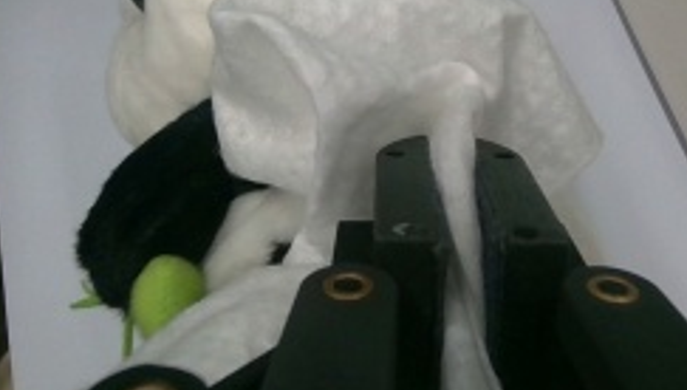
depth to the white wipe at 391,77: 0.12 m
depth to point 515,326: 0.08 m
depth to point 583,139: 0.15 m
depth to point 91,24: 0.31 m
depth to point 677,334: 0.06 m
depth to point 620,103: 0.29 m
